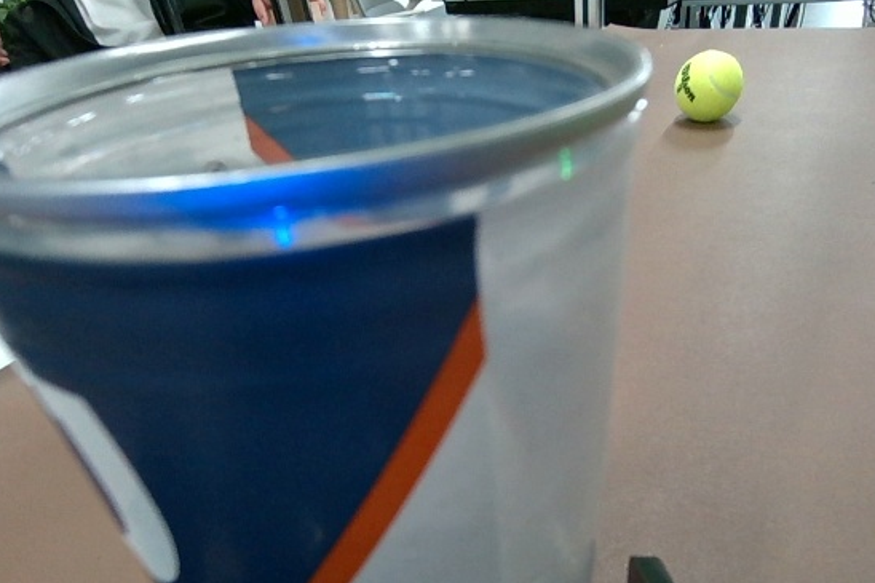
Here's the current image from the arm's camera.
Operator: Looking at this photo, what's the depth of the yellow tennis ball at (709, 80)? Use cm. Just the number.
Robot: 63.4
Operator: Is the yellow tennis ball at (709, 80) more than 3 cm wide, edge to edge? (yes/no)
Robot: Yes
